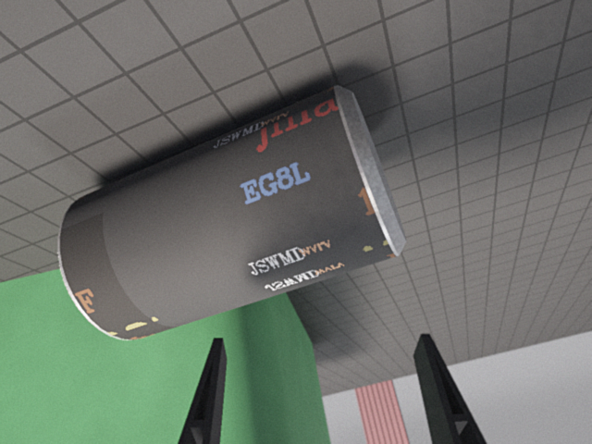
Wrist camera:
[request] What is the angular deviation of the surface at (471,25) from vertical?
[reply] about 90°
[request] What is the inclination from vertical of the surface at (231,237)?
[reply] about 42°
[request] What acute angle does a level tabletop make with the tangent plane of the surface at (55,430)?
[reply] about 90°
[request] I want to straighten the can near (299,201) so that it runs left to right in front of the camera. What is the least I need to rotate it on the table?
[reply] about 22°
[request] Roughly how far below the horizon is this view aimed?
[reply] about 30°
